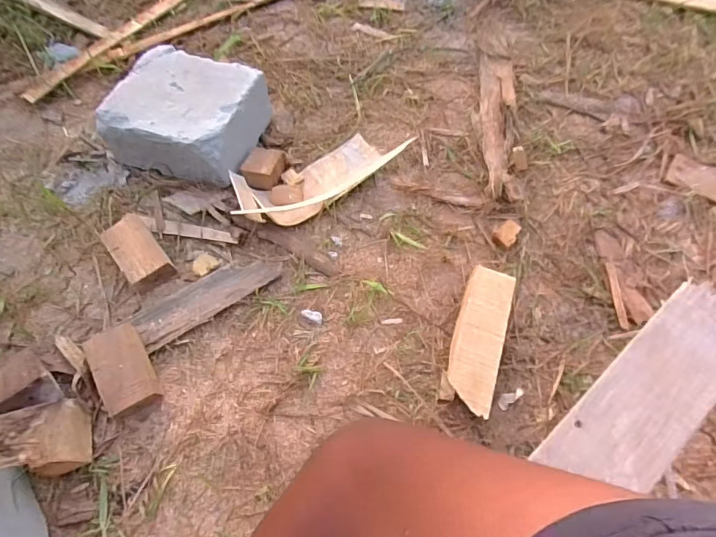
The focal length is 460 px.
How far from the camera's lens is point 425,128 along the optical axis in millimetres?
760

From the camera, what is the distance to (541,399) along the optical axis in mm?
584

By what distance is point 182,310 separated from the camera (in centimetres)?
62.7

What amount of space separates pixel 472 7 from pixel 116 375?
2.885 ft

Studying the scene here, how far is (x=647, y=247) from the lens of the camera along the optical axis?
0.682m

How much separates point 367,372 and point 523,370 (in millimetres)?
205

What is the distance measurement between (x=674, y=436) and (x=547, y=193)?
40.5cm

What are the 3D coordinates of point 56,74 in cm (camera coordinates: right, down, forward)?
(-52.6, -33.9, 80.0)

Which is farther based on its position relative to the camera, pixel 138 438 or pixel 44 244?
pixel 44 244

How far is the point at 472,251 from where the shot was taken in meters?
0.670

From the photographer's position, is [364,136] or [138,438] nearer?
[138,438]

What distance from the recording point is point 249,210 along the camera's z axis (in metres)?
0.631

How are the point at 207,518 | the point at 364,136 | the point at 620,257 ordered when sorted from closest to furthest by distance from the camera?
the point at 207,518 → the point at 620,257 → the point at 364,136

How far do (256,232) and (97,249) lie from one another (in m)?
0.234

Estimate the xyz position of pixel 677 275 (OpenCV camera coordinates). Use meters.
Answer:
(0.461, 0.010, 0.661)

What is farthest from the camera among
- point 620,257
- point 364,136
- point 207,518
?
point 364,136

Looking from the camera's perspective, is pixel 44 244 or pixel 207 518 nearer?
pixel 207 518

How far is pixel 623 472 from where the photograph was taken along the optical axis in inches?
15.94

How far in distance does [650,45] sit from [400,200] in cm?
55.6

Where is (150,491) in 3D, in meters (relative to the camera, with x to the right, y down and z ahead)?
(-0.245, 0.262, 0.538)

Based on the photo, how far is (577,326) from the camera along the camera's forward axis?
0.634m

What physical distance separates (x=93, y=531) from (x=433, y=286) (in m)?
0.506

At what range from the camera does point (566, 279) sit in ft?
2.172
